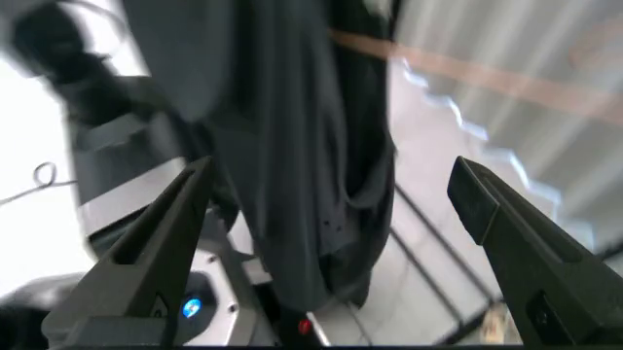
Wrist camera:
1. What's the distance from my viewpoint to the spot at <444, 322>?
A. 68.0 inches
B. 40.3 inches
B.
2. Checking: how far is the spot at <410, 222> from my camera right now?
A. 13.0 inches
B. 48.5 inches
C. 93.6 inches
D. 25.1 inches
B.
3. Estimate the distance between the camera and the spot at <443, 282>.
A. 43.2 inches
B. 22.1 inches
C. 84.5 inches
A.
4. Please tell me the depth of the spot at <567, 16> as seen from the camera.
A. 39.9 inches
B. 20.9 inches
A.
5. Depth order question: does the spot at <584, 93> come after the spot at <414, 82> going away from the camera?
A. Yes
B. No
B.
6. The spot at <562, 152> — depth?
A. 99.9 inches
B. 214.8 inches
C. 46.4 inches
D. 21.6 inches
C.
